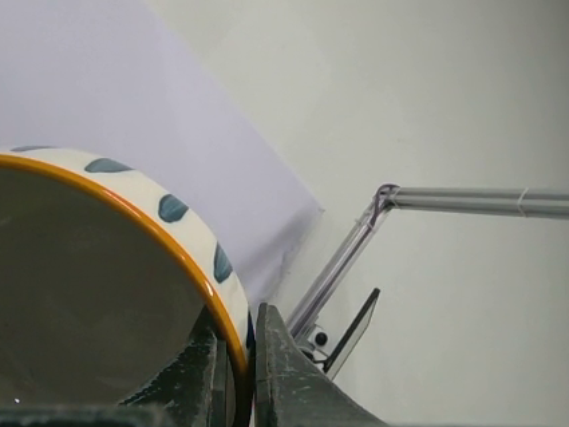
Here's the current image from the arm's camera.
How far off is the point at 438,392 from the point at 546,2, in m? 0.861 metres.
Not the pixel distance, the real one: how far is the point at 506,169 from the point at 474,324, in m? 0.338 metres.
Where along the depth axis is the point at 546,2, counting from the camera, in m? 1.178 metres.
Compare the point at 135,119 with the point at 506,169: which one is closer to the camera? The point at 135,119.
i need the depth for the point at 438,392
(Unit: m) 1.092 metres.
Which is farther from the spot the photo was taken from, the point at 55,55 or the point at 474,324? The point at 474,324.
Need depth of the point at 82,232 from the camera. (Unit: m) 0.148 metres.
